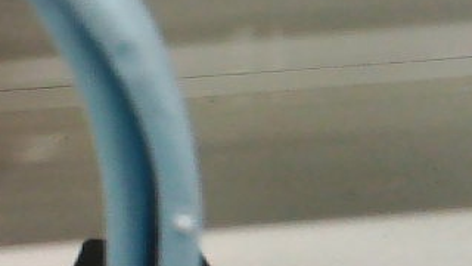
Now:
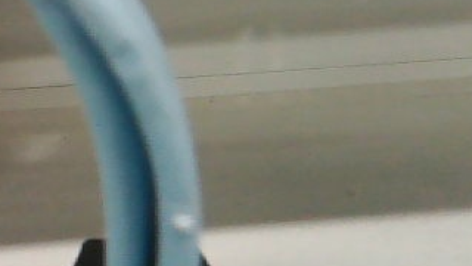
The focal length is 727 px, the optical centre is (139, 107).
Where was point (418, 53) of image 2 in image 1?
[419, 53]
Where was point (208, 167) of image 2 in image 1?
[209, 167]
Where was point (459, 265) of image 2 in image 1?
[460, 265]
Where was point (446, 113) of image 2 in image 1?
[447, 112]
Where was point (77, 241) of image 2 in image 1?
[77, 242]
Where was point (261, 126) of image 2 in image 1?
[262, 126]
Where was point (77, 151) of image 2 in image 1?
[78, 151]
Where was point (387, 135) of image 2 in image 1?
[388, 134]
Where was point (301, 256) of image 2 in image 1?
[302, 256]
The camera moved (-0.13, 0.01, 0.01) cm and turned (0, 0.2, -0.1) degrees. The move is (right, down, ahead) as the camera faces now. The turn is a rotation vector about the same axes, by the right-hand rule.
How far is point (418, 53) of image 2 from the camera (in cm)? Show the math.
Same point in image 1: (419, 53)
Lens distortion: small
With the camera's turn undone = (419, 53) rotated by (0, -0.2, 0.1) degrees = (416, 54)
Parallax in x = 416 - 418 = -2 px, too small to triangulate
Depth by eye: about 65.0 cm
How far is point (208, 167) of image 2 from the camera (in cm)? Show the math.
Same point in image 1: (209, 167)
Lens distortion: small
With the camera's turn undone = (209, 167) rotated by (0, -0.2, 0.1) degrees = (206, 167)
Parallax in x = 206 - 208 = -2 px, too small to triangulate
Depth by eye: about 52.6 cm
